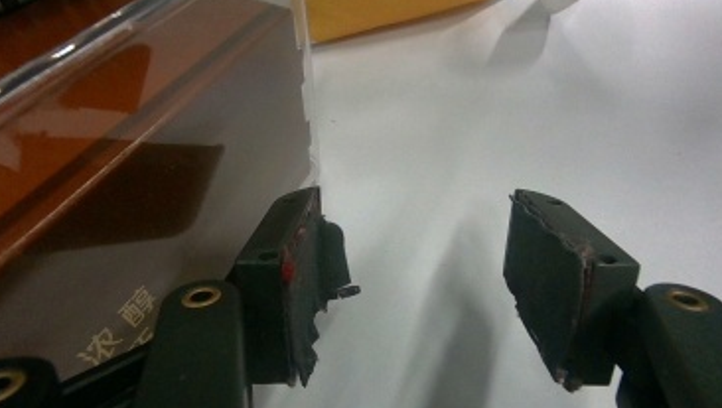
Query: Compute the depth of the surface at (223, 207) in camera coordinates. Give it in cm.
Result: 8.6 centimeters
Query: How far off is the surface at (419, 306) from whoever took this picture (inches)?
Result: 4.6 inches
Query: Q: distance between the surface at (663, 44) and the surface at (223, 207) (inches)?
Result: 8.5 inches
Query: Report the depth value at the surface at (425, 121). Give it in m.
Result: 0.160 meters
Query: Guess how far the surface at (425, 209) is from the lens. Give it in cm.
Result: 13.6 centimeters
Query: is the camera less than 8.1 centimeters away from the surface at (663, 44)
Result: no
